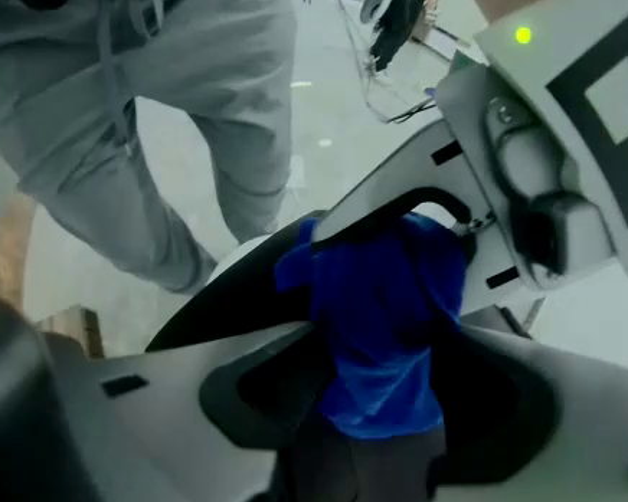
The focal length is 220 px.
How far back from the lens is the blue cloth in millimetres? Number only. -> 98
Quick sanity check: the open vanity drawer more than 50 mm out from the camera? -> Can't see any open vanity drawer.
